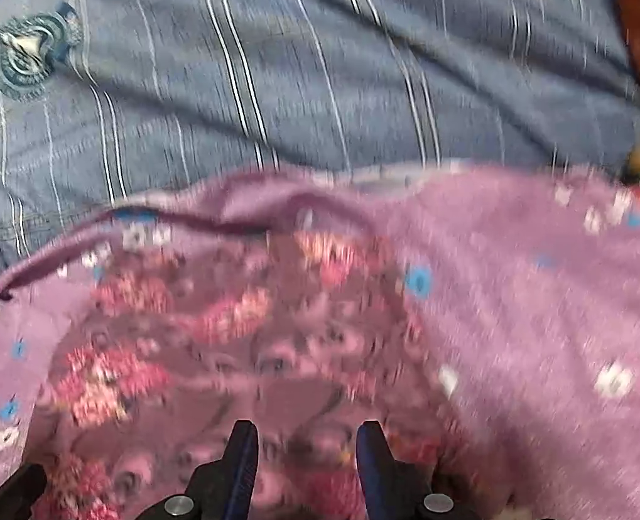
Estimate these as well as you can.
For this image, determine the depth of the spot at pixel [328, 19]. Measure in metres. approximately 0.311 m
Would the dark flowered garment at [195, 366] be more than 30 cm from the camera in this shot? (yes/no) no
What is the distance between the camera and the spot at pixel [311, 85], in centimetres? approximately 32.9 cm
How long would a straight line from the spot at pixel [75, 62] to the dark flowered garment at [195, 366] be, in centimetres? approximately 35.4 cm
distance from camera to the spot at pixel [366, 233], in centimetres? approximately 29.1 cm
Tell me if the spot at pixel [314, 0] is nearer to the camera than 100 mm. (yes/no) no
